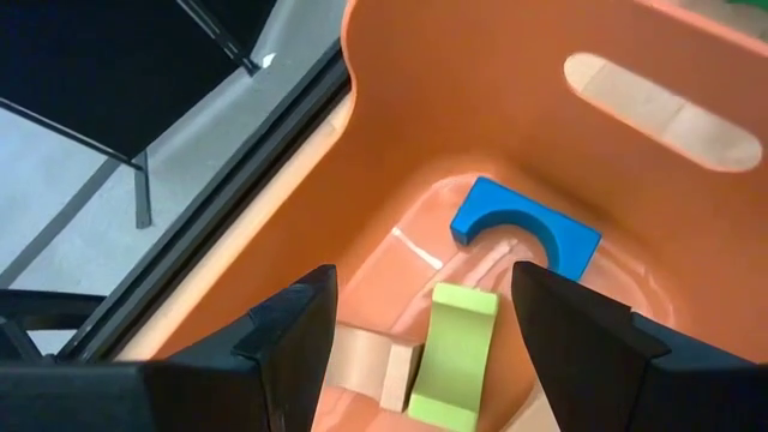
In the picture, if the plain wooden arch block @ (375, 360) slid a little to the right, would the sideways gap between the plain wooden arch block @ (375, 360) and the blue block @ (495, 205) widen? no
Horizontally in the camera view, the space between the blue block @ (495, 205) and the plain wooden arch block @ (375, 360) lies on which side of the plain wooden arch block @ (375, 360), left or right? right
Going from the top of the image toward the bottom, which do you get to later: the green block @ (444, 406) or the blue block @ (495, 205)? the green block
